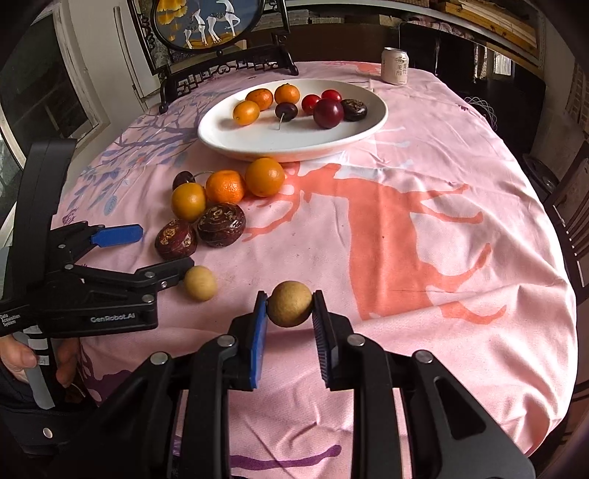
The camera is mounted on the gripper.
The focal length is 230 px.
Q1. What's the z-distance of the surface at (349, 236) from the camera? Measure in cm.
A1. 17 centimeters

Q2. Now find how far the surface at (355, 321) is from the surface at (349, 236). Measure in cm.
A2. 7 centimeters

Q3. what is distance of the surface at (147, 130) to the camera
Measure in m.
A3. 0.42 meters

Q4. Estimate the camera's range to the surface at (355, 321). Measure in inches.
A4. 5 inches

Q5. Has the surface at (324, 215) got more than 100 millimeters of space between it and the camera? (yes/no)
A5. Yes

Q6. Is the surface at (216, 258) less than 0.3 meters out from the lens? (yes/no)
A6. Yes

